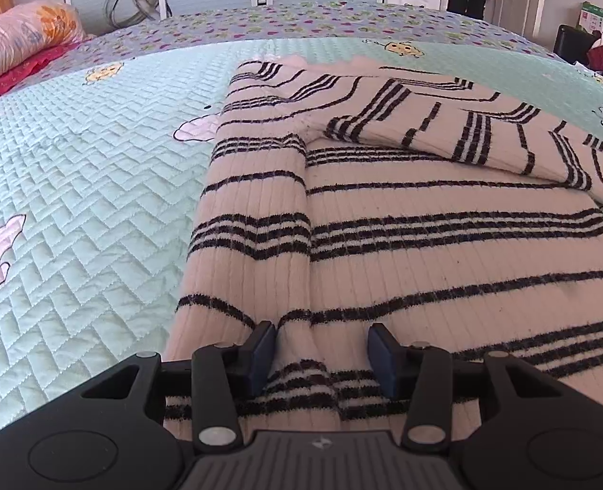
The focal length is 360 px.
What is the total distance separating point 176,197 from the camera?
0.811 feet

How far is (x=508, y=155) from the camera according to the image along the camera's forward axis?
0.758 ft

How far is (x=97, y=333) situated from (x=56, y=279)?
0.207 ft

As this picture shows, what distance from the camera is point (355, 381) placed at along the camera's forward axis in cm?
13.0

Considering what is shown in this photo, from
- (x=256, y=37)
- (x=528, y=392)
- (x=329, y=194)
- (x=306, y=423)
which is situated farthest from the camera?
(x=256, y=37)

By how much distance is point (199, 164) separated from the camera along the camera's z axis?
10.98 inches

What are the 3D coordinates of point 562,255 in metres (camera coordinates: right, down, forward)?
(0.158, 0.007, 0.173)

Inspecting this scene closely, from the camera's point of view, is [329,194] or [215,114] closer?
[329,194]

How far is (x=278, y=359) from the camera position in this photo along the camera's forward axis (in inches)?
5.12

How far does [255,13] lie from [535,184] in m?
1.118

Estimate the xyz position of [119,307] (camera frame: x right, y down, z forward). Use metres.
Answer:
(-0.102, 0.034, 0.177)

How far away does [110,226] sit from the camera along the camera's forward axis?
0.747 ft

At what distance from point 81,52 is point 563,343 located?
130.3 cm

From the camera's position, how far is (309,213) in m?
0.207

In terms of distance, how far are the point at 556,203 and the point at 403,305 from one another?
159 millimetres

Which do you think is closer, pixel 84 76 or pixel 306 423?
pixel 306 423

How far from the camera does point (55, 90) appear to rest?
1.751 ft
